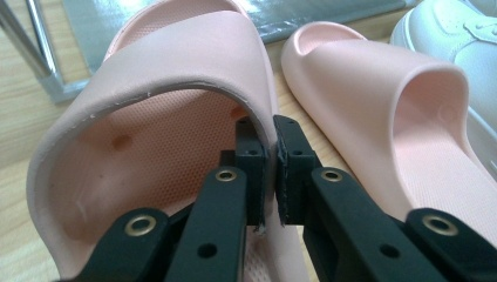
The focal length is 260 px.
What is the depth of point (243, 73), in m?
0.097
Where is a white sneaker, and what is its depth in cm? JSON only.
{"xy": [444, 31], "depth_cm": 24.9}
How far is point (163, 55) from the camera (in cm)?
9.5
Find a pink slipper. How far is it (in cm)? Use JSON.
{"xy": [382, 95], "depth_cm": 16.5}
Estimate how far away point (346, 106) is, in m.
0.192
